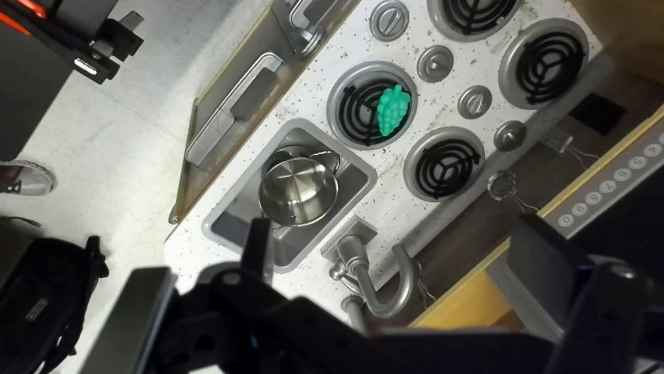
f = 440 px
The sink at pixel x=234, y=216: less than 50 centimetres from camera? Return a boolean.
False
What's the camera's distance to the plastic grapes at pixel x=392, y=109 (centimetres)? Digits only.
63.5
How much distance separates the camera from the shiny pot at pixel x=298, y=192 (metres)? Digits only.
0.719
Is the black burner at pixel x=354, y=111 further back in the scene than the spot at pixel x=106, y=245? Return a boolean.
False
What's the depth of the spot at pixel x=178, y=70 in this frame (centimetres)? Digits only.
110.1
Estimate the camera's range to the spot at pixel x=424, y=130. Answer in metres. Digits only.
0.683
